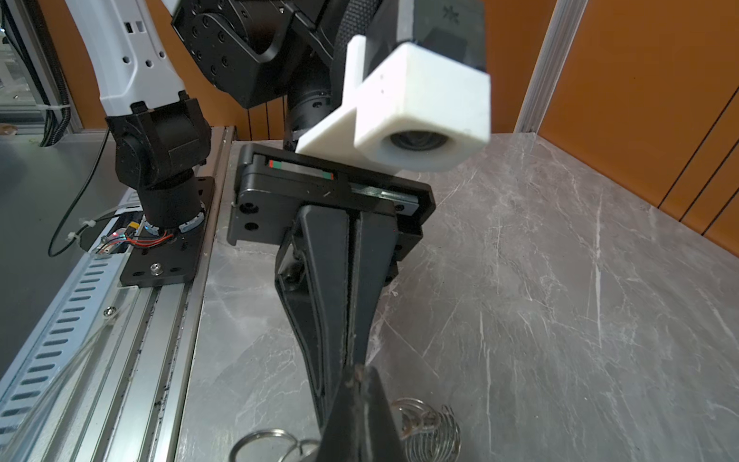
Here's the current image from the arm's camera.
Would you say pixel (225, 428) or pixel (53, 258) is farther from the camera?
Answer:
Pixel (53, 258)
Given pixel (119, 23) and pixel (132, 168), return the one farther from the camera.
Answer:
Pixel (132, 168)
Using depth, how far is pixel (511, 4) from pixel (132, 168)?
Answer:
Approx. 74.4 cm
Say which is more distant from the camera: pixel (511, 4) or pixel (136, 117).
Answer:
Pixel (511, 4)
